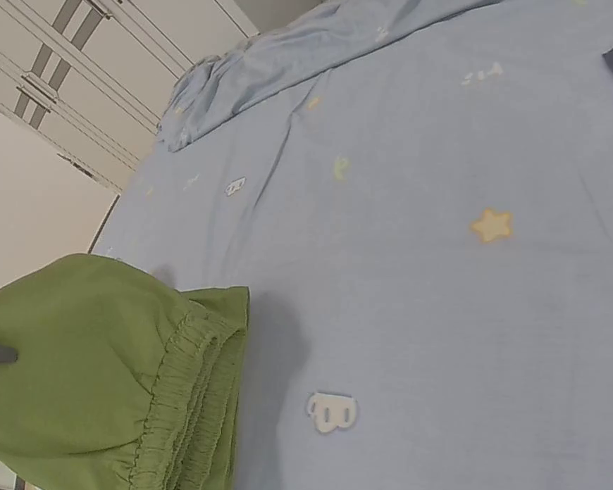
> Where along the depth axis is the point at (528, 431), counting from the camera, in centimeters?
It's about 16 centimeters away.
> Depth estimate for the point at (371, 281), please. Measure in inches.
12 inches or so.
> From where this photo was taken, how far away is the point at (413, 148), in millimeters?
The point at (413, 148) sits about 390 millimeters away.
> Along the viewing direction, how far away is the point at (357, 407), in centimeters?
It's roughly 25 centimeters from the lens.
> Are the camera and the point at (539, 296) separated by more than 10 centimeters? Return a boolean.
True
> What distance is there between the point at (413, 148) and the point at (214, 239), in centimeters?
About 32 centimeters, straight-line.
